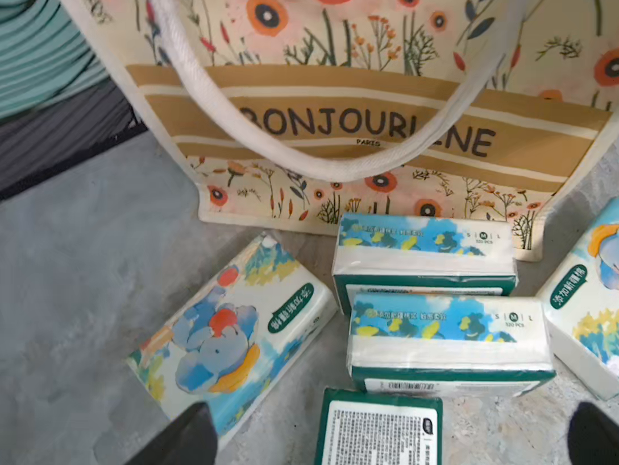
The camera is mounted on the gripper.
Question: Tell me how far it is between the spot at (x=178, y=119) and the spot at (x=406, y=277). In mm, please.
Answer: Around 222 mm, point to point.

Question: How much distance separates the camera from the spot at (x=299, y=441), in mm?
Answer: I'd say 340 mm.

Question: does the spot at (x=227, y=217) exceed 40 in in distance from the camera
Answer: nope

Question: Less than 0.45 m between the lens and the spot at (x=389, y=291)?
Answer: yep

